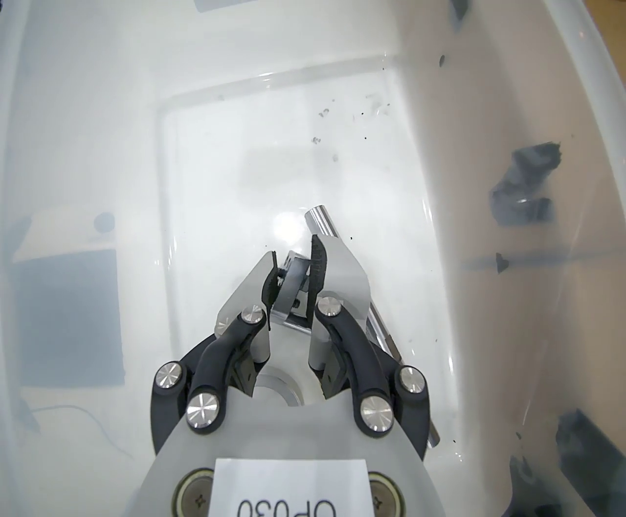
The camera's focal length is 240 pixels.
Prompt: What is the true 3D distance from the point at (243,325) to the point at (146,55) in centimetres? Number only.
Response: 23.0

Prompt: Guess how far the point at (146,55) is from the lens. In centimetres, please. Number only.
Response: 17.8

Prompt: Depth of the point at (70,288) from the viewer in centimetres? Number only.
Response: 17.0

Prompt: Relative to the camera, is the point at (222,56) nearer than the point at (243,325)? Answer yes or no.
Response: no

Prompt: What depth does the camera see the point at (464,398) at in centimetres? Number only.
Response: 13.9

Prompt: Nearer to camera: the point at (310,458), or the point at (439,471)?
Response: point at (310,458)

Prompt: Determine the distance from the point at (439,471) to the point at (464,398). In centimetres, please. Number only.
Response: 4.8

